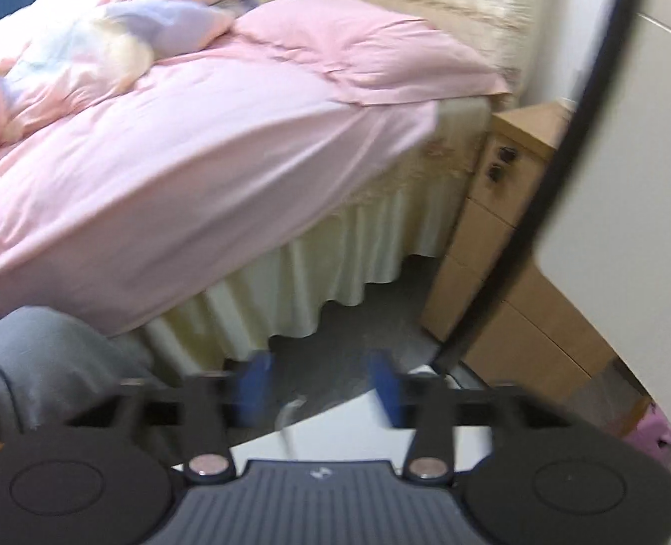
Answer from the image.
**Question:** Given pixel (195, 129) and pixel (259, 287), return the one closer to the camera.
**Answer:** pixel (195, 129)

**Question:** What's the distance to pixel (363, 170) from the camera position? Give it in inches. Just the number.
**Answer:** 22.4

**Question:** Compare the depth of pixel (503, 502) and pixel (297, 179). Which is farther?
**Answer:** pixel (297, 179)

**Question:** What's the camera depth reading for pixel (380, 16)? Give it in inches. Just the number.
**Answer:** 22.7

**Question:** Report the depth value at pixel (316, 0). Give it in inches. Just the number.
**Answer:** 28.0

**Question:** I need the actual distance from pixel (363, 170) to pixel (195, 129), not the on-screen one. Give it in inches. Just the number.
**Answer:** 10.4

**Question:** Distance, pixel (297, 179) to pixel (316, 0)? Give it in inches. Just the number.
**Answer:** 22.2

